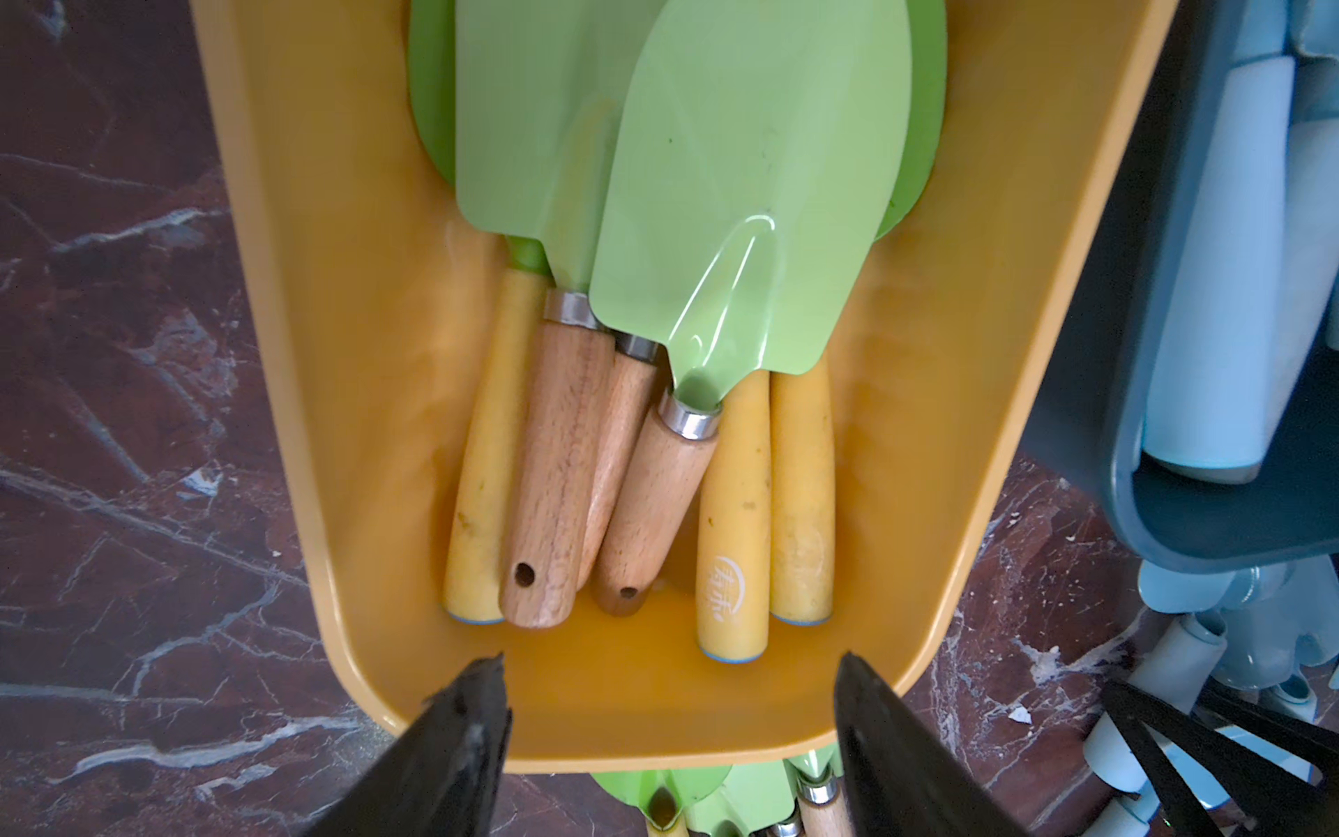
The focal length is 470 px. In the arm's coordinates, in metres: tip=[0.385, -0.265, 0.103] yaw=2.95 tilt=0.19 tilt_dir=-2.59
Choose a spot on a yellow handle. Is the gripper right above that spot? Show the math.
Yellow handle: at (732, 515)
Where the gripper would land: (642, 524)
Offset right in the image ~ 0.028 m
Offset up in the image ~ 0.003 m
Image right, in the arm's axes = (cos(yaw), sin(yaw)) = (cos(2.95), sin(2.95)) = (-0.982, 0.190)
Image up, in the arm's axes = (-sin(yaw), cos(yaw)) = (-0.190, -0.982)
Move = offset right * image right + offset up * image up = 0.028 * (-0.982, 0.190) + 0.003 * (-0.190, -0.982) = (-0.028, 0.002) m
Target = tip + move = (0.385, -0.265) + (-0.028, 0.002) = (0.357, -0.263) m
Length of the move = sqrt((-0.028)**2 + 0.002**2) = 0.028 m
Lined up (within 0.02 m)? 0.028 >= 0.02, so no
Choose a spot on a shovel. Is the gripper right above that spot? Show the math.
Shovel: at (769, 94)
Where the gripper would land: (642, 524)
Offset right in the image ~ 0.031 m
Offset up in the image ~ 0.109 m
Image right, in the arm's axes = (cos(yaw), sin(yaw)) = (cos(2.95), sin(2.95)) = (-0.982, 0.190)
Image up, in the arm's axes = (-sin(yaw), cos(yaw)) = (-0.190, -0.982)
Move = offset right * image right + offset up * image up = 0.031 * (-0.982, 0.190) + 0.109 * (-0.190, -0.982) = (-0.051, -0.101) m
Target = tip + move = (0.385, -0.265) + (-0.051, -0.101) = (0.334, -0.366) m
Length of the move = sqrt((-0.051)**2 + (-0.101)**2) = 0.113 m
Lined up (within 0.02 m)? 0.113 >= 0.02, so no
